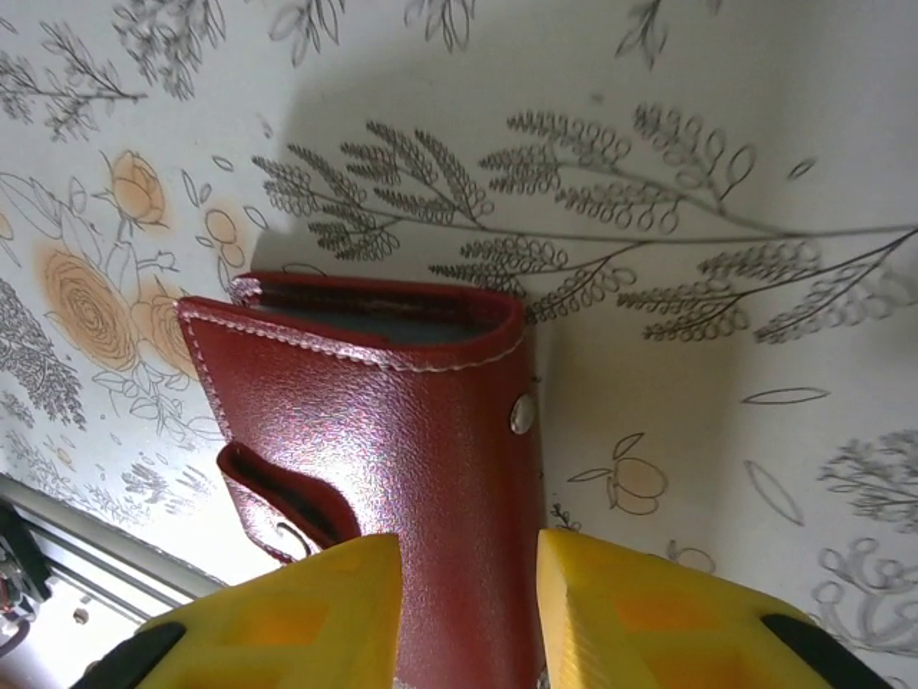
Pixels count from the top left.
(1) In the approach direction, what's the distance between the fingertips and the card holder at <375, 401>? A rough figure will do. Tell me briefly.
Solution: 1 centimetre.
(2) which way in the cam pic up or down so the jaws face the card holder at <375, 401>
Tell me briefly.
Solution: The gripper should go up.
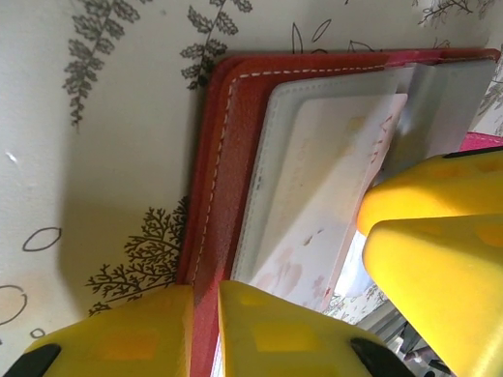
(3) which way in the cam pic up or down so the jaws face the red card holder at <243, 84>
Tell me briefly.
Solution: The gripper should go up.
